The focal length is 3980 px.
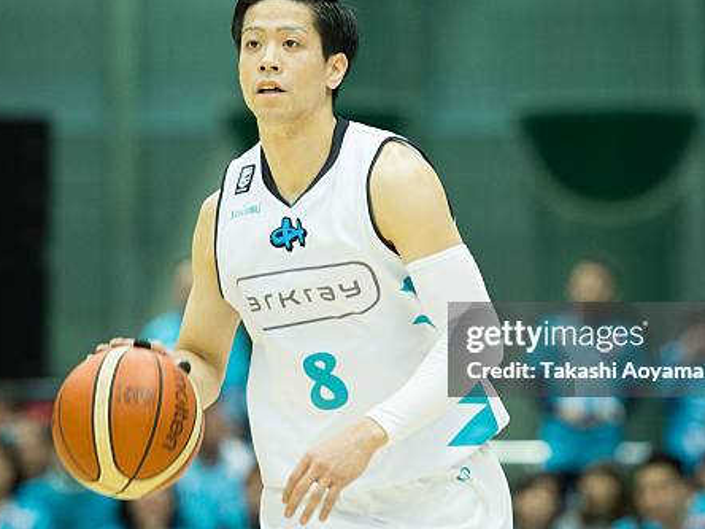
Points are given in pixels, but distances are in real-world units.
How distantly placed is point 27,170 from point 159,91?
7.20 ft

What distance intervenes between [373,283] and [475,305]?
259mm

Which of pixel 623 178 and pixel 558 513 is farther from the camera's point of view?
pixel 623 178

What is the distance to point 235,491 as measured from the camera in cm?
1660

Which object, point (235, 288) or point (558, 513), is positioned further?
point (558, 513)

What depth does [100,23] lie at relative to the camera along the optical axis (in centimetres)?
2271

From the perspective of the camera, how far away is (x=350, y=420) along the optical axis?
8.55 m

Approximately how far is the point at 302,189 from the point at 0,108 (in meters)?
13.6

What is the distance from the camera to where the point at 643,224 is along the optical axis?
2246 cm

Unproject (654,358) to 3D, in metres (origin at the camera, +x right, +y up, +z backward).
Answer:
(1.39, -0.43, -18.33)

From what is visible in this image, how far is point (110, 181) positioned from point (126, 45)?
88 cm

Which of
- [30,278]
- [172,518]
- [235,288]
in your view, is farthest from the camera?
[30,278]

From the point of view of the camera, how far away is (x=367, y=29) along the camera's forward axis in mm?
22602

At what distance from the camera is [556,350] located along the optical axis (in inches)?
648

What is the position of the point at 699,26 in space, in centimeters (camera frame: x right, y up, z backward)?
(201, 138, -2300)

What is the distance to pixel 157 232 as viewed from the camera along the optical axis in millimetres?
22377

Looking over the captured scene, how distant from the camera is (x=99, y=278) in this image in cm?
2200

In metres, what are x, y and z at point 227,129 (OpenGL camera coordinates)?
(-0.69, 0.75, -22.11)

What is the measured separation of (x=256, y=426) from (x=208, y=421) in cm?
839

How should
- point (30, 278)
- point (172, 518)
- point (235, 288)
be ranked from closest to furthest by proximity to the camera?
point (235, 288)
point (172, 518)
point (30, 278)

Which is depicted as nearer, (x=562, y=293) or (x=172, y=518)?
(x=172, y=518)

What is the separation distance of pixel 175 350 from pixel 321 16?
2.85 feet

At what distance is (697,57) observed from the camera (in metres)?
23.0
